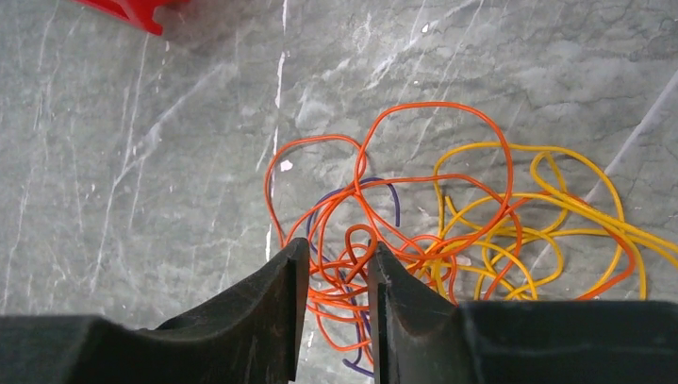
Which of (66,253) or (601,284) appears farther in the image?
(66,253)

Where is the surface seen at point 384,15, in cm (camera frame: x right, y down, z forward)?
(2.2, -8.6, 20.1)

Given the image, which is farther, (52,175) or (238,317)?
(52,175)

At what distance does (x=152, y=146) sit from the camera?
11.89 inches

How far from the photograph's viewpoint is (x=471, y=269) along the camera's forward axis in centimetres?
18.2

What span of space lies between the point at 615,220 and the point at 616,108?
4.3 centimetres

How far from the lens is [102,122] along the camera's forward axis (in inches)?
13.08

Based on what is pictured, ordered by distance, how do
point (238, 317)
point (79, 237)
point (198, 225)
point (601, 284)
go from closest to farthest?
point (238, 317)
point (601, 284)
point (198, 225)
point (79, 237)

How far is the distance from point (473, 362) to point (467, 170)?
0.163 meters

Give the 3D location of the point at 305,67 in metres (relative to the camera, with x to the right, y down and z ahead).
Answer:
(-0.018, -0.068, 0.227)

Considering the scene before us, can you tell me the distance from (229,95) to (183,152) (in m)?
0.058

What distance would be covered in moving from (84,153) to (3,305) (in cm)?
25.5

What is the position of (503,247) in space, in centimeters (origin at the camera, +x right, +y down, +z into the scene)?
(7.3, 2.5, 17.9)

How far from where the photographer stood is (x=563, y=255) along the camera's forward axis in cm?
16.7

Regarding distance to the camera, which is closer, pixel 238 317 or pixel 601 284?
pixel 238 317

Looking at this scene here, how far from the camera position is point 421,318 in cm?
7.7

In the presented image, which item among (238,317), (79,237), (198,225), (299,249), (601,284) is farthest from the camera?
(79,237)

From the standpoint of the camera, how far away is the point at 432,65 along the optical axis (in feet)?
0.624

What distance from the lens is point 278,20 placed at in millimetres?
234

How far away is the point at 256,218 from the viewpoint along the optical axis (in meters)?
0.255

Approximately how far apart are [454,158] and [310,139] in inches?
3.19

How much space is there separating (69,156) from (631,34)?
407 mm

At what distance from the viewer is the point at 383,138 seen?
206 mm
